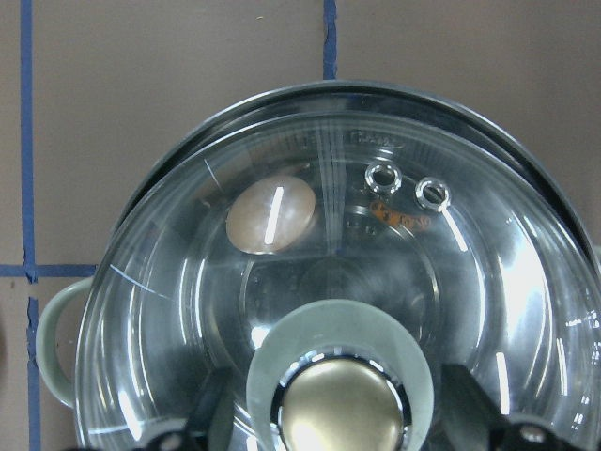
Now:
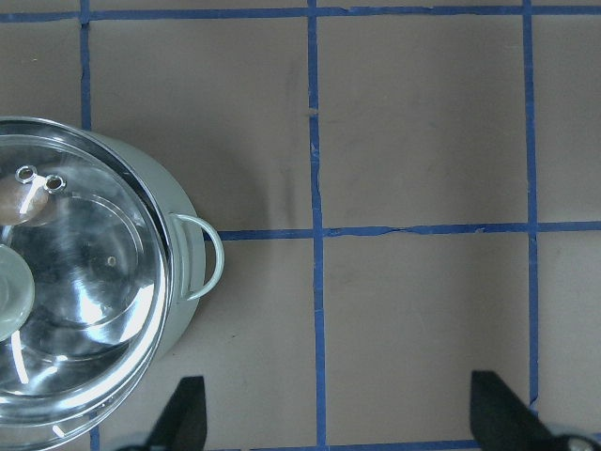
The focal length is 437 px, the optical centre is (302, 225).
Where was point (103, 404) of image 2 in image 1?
out of view
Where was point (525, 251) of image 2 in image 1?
out of view
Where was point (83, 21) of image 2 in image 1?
out of view
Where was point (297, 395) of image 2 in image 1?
out of view
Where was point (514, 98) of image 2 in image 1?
out of view
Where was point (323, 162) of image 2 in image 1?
out of view
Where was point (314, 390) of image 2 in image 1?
out of view
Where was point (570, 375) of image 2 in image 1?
out of view
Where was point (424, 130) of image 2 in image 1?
out of view
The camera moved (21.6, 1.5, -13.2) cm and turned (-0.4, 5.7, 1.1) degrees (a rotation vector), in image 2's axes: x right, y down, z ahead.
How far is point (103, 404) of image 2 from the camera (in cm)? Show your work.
Match in image 1: out of view, so can't triangulate
Depth: about 35.0 cm
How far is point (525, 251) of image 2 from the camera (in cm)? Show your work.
Match in image 1: out of view, so can't triangulate
Depth: about 48.0 cm
